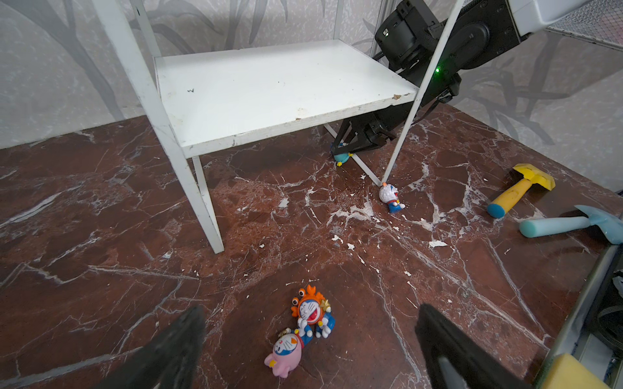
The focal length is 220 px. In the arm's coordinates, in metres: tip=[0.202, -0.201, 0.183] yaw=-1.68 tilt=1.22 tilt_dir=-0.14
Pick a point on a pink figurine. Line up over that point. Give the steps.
Pink figurine: at (285, 355)
Going straight down, the gripper lands at: (295, 370)
Gap right in the image ≈ -0.011 m
Gap up in the image ≈ 0.010 m
Image right, in the arm's axes = (cos(yaw), sin(yaw)) = (cos(-1.68), sin(-1.68)) = (-0.109, -0.994)
Image up, in the arm's axes = (-sin(yaw), cos(yaw)) = (0.994, -0.109)
Move = gap right * image right + gap up * image up = -0.011 * (-0.109, -0.994) + 0.010 * (0.994, -0.109) = (0.011, 0.010) m
Goal = tip + move = (0.202, -0.201) + (0.011, 0.010) = (0.213, -0.191) m
Distance to move = sqrt(0.011^2 + 0.010^2) = 0.015 m
Lined up already (within 0.02 m)? 0.015 < 0.02, so yes
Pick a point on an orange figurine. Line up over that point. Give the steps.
Orange figurine: at (311, 310)
Going straight down, the gripper lands at: (295, 370)
Gap right in the image ≈ 0.016 m
Gap up in the image ≈ 0.047 m
Image right, in the arm's axes = (cos(yaw), sin(yaw)) = (cos(-1.68), sin(-1.68)) = (-0.109, -0.994)
Image up, in the arm's axes = (-sin(yaw), cos(yaw)) = (0.994, -0.109)
Move = gap right * image right + gap up * image up = 0.016 * (-0.109, -0.994) + 0.047 * (0.994, -0.109) = (0.045, -0.021) m
Goal = tip + move = (0.202, -0.201) + (0.045, -0.021) = (0.247, -0.222) m
Distance to move = sqrt(0.045^2 + (-0.021)^2) = 0.050 m
Lined up already (within 0.02 m)? 0.050 >= 0.02, so no
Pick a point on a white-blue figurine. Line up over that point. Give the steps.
White-blue figurine: at (389, 197)
Going straight down, the gripper lands at: (295, 370)
Gap right in the image ≈ 0.144 m
Gap up in the image ≈ 0.207 m
Image right, in the arm's axes = (cos(yaw), sin(yaw)) = (cos(-1.68), sin(-1.68)) = (-0.109, -0.994)
Image up, in the arm's axes = (-sin(yaw), cos(yaw)) = (0.994, -0.109)
Move = gap right * image right + gap up * image up = 0.144 * (-0.109, -0.994) + 0.207 * (0.994, -0.109) = (0.190, -0.166) m
Goal = tip + move = (0.202, -0.201) + (0.190, -0.166) = (0.392, -0.367) m
Distance to move = sqrt(0.190^2 + (-0.166)^2) = 0.252 m
Lined up already (within 0.02 m)? 0.252 >= 0.02, so no
